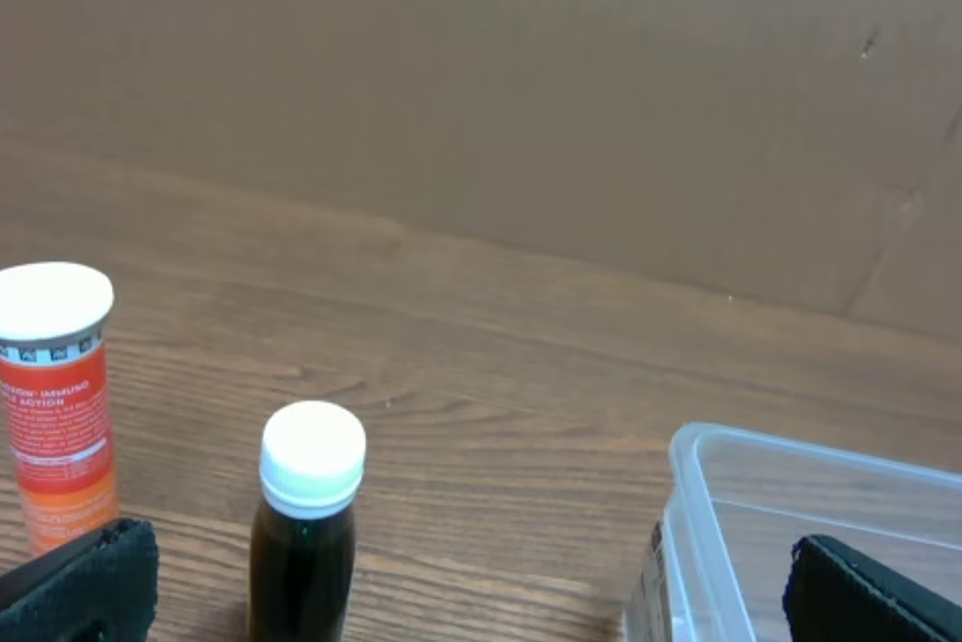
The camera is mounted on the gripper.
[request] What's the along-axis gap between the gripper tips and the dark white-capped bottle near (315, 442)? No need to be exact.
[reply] About 8 centimeters
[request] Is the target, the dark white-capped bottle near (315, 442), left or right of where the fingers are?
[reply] Left
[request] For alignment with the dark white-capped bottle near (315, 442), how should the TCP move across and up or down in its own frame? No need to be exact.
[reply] 4 centimeters to the left and 4 centimeters down
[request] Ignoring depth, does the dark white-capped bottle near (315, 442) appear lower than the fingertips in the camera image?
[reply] No
